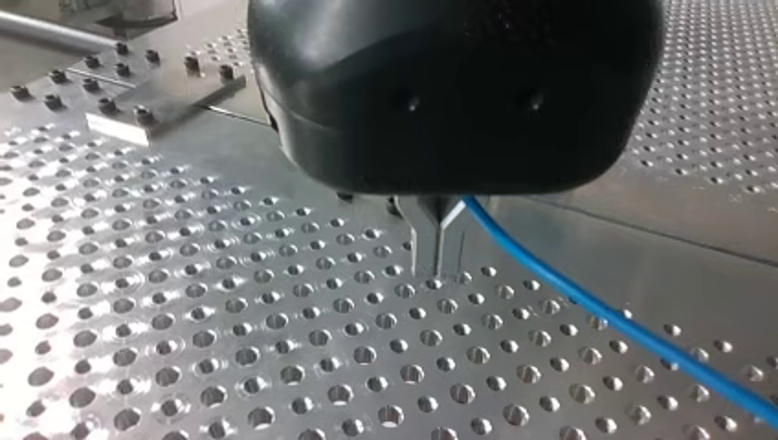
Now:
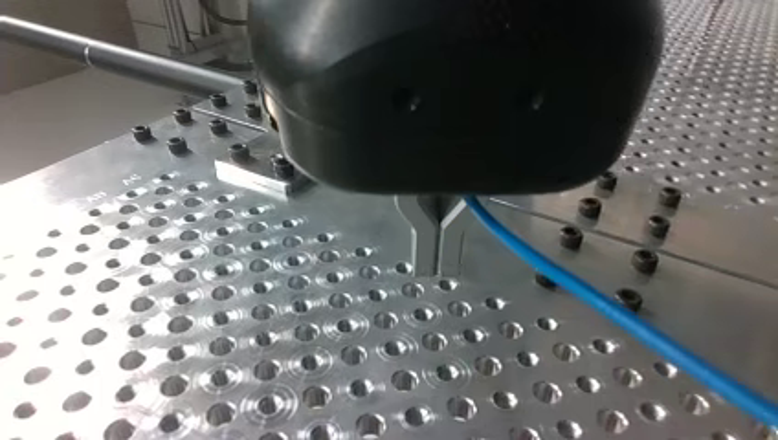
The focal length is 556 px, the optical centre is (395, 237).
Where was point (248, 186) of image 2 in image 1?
[113, 133]
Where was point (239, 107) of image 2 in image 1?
[110, 67]
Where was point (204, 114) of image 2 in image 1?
[77, 74]
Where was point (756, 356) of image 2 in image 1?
[475, 235]
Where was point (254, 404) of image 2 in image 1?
[112, 283]
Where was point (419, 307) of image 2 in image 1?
[245, 216]
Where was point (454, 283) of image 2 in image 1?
[274, 199]
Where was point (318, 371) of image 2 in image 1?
[162, 260]
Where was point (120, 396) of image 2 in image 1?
[10, 284]
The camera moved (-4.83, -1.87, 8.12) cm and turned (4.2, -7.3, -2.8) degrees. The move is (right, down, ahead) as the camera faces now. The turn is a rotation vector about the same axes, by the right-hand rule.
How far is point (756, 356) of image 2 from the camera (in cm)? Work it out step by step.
Match in image 1: (475, 235)
Lens distortion: small
Without the rotation = (475, 235) rotated by (-4.2, 7.3, 2.8) degrees = (548, 282)
Parallax in x = 548 - 756 = -208 px
Pixels from centre = 548 - 395 = 153 px
Depth = (focal length * move right - pixels from centre * move ahead) / parallax = (556 * (-4.83) - 153 * 8.12) / (-208) = (-2685.48 - 1242.36) / (-208) = -3927.84 / (-208) = 18.9 cm
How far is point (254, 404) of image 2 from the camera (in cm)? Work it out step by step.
Match in image 1: (112, 283)
Lens distortion: small
Without the rotation = (112, 283) rotated by (-4.2, 7.3, 2.8) degrees = (192, 309)
Parallax in y = 309 - 404 = -95 px
Pixels from centre = 309 - 237 = 72 px
Depth = (focal length * move down - pixels from centre * move ahead) / parallax = (556 * (-1.87) - 72 * 8.12) / (-95) = (-1039.72 - 584.64) / (-95) = -1624.36 / (-95) = 17.1 cm
